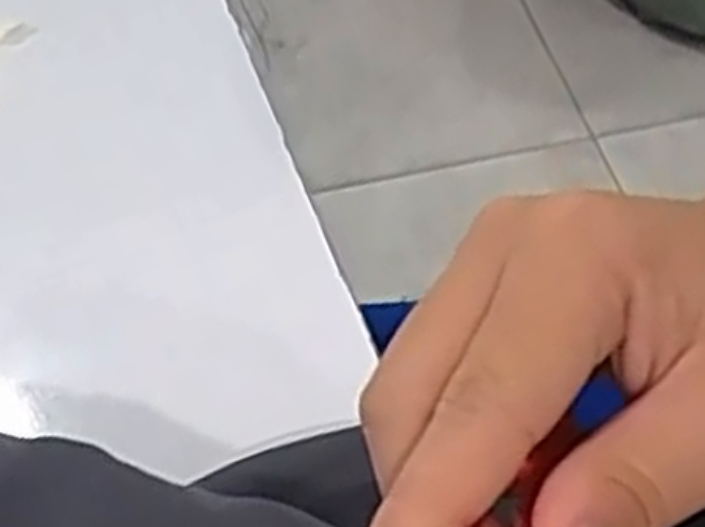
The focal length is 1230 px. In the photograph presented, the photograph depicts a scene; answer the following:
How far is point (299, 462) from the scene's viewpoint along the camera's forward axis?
1.282 feet

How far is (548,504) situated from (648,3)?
149.2 centimetres

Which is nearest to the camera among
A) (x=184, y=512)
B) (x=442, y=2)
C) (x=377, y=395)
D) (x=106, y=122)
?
(x=377, y=395)

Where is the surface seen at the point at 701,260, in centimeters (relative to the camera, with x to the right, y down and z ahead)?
(6.9, -0.1, 25.2)

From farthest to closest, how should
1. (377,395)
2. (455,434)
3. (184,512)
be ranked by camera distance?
1. (184,512)
2. (377,395)
3. (455,434)

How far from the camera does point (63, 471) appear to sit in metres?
0.34

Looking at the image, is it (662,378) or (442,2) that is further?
(442,2)

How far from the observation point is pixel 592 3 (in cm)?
171.3

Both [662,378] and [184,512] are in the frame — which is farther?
[184,512]

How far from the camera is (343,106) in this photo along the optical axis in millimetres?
1534

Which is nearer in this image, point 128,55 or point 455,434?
point 455,434

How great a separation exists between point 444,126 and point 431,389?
1305mm

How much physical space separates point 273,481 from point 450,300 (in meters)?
0.15

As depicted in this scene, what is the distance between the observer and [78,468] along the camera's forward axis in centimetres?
34.8

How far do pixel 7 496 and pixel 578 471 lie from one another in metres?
0.17

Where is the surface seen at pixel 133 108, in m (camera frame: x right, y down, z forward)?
(-0.097, -0.069, 0.541)

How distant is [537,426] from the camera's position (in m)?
0.23

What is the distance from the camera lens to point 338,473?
1.264 ft

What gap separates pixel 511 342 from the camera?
236 millimetres

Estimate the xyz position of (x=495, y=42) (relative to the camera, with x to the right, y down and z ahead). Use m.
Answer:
(0.191, -0.296, 1.665)

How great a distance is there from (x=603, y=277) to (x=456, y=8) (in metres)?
1.49

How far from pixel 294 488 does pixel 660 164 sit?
46.95 inches

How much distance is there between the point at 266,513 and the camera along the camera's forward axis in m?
0.34
